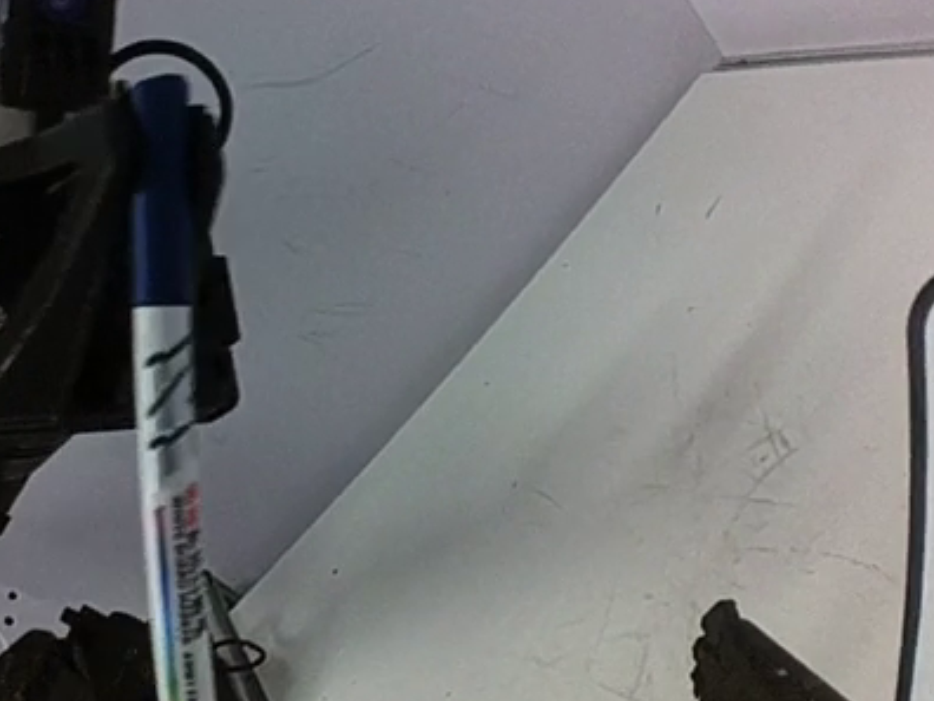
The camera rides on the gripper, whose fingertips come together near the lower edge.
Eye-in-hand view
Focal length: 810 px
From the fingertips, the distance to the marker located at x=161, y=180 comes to 9.2 cm.
